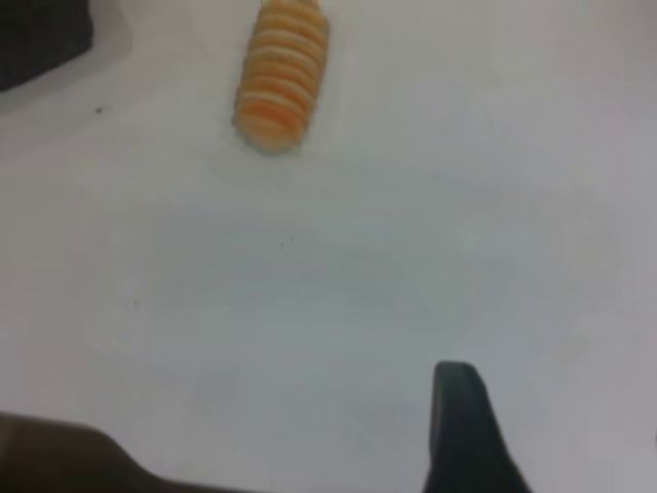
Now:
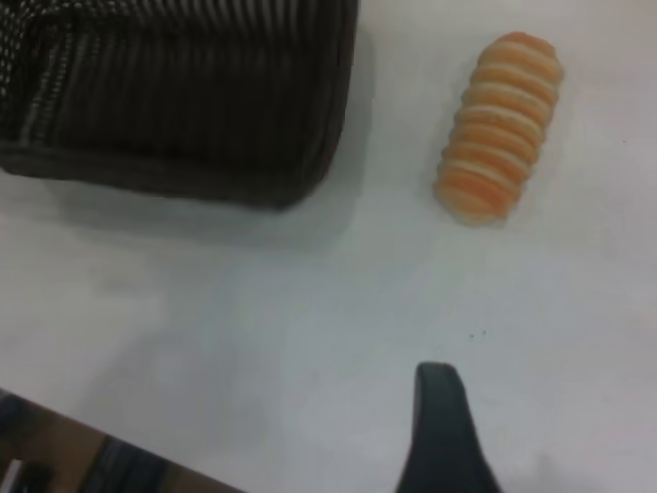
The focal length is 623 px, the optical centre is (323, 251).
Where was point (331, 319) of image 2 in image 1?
[152, 251]
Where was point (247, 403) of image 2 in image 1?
[74, 341]
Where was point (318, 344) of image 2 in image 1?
[142, 275]
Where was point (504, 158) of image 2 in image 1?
[290, 86]
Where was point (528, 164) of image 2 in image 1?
[312, 96]
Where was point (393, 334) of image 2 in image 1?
[214, 254]
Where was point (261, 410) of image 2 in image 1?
[89, 345]
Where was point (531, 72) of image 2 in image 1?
[302, 20]
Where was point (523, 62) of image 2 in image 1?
[294, 13]
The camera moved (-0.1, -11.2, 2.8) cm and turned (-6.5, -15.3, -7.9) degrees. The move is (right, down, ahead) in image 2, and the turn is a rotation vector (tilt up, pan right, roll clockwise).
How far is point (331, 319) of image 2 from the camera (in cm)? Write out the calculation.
Match in image 1: (152, 251)
Lens distortion: small
Without the rotation = (152, 251) rotated by (6.5, 15.3, 7.9) degrees = (328, 169)
Parallax in y = 169 − 319 = -150 px
Pixels from centre = 169 − 251 = -82 px
Depth = (focal length × move down − pixels from centre × move ahead) / parallax = (623 × (-11.2) − (-82) × 2.8) / (-150) = (-6977.6 − (-229.6)) / (-150) = -6748 / (-150) = 45.0 cm
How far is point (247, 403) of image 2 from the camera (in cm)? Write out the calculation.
Match in image 1: (74, 341)
Lens distortion: small
Without the rotation = (74, 341) rotated by (6.5, 15.3, 7.9) degrees = (249, 245)
Parallax in y = 245 − 403 = -158 px
Pixels from centre = 245 − 251 = -6 px
Depth = (focal length × move down − pixels from centre × move ahead) / parallax = (623 × (-11.2) − (-6) × 2.8) / (-158) = (-6977.6 − (-16.8)) / (-158) = -6960.8 / (-158) = 44.1 cm
